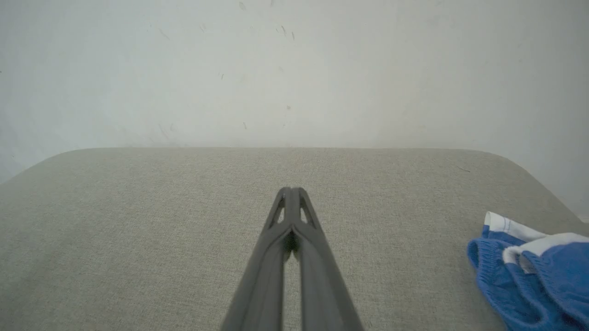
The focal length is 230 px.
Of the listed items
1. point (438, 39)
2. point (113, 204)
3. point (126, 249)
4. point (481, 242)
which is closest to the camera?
point (481, 242)

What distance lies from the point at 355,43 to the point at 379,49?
49mm

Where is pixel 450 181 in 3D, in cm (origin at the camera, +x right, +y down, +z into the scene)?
(23.2, -0.2, 33.2)

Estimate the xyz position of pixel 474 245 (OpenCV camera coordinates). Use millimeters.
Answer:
(170, 60, 208)

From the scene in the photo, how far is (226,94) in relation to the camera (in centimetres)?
56.5

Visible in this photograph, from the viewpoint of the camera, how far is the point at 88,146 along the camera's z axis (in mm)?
787

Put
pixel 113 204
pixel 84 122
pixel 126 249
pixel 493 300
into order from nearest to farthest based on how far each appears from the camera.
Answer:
pixel 493 300 → pixel 126 249 → pixel 113 204 → pixel 84 122

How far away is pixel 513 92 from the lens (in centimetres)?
43.8

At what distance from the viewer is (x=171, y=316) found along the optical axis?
0.661 ft

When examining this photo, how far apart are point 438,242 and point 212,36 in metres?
0.569

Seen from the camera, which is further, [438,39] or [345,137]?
[345,137]

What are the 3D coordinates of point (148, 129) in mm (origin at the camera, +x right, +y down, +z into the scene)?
(-450, -162, 685)

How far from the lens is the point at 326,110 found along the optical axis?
0.540 meters

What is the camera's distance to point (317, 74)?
495mm

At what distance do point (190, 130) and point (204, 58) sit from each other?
21.3cm

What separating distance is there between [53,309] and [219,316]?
0.597 feet

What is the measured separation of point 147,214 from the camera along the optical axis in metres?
0.308

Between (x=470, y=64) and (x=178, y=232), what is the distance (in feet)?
1.933

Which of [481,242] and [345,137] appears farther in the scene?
[345,137]

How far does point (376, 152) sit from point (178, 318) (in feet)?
1.280

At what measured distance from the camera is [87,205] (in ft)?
1.107

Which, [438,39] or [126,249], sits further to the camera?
[438,39]

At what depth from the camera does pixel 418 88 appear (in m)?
0.472
